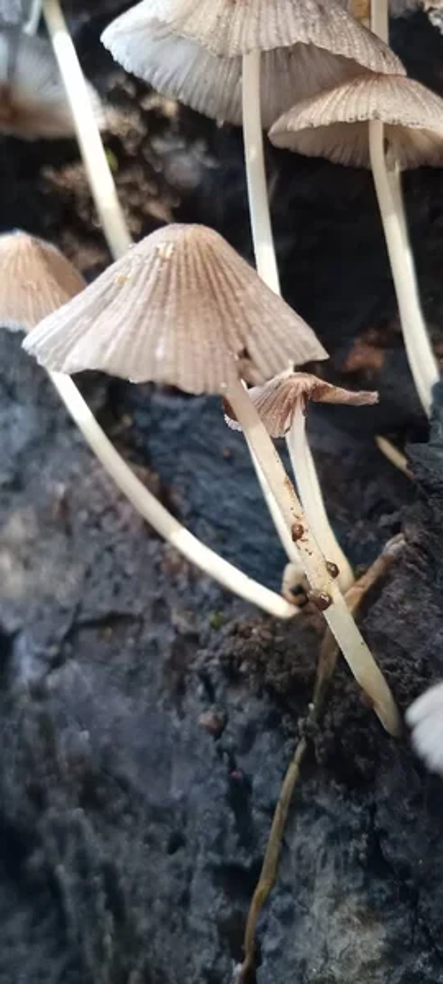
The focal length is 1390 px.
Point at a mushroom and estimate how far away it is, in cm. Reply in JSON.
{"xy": [202, 353], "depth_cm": 9.9}
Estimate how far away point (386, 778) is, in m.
0.118
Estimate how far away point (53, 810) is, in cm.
14.1
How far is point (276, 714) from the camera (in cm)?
13.0
